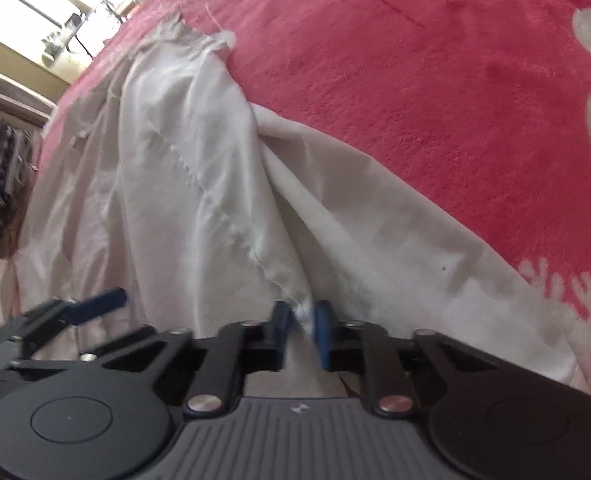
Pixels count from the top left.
**Is pixel x=304, y=306 less than 8.6 cm from the camera?**
no

**Depth estimate for the pink blanket near x=446, y=97, please. A rough figure will do.**
15 cm

**Estimate the camera's range to pixel x=195, y=216. A rough figure will do.**
18 cm

**From where the camera sits, does the white garment near x=190, y=192 lie nearer than pixel x=172, y=470?**
no

**the depth at pixel x=177, y=383? A rough figure will do.**
7 cm

**What's the distance to pixel x=210, y=87 from the camera position? A rough figure will do.**
22 cm

**In the actual world, the white garment near x=190, y=192 is how far from pixel x=414, y=26? A rough figure will do.**
18 cm

